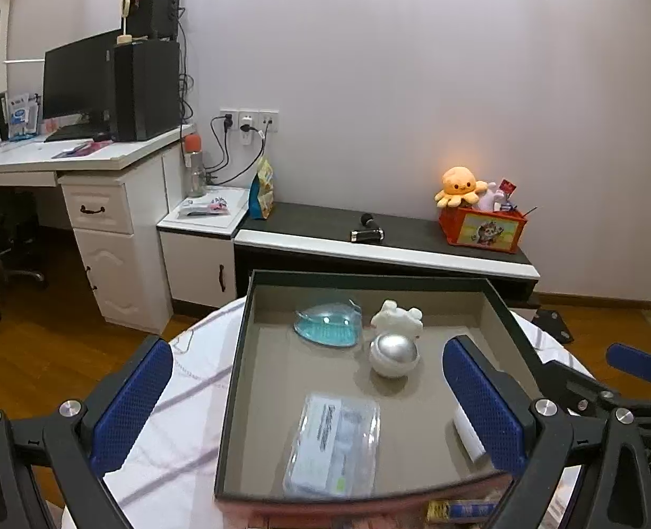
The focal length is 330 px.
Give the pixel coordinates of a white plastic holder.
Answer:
(467, 433)

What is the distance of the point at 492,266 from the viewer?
110.8 centimetres

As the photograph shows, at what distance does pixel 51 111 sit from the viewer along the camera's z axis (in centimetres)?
101.4

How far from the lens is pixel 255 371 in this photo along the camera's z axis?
0.292 m

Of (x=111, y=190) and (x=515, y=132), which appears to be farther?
(x=515, y=132)

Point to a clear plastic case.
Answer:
[337,447]

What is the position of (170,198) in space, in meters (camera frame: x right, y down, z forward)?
(-0.594, -0.249, 1.140)

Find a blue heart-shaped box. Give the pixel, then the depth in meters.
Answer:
(327, 326), 0.335 meters

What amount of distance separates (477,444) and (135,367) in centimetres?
24.9

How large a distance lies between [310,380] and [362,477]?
0.387 feet

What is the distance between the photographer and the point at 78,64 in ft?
2.988

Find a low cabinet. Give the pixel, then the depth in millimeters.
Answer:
(387, 245), 1161 millimeters

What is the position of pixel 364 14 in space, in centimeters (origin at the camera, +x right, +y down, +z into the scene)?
(16.6, -93.8, 96.7)

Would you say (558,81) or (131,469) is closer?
(131,469)

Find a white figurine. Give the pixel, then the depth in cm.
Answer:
(398, 318), 30.6 cm

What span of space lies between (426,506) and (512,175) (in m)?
1.445

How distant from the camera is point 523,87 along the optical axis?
41.22 inches

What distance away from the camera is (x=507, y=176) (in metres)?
1.264

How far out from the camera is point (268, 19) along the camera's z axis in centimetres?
98.9

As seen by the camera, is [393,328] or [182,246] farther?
[182,246]

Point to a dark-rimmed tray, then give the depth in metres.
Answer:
(494, 302), 0.346 metres

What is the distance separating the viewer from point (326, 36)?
1.024 meters

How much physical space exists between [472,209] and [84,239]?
143.6 centimetres
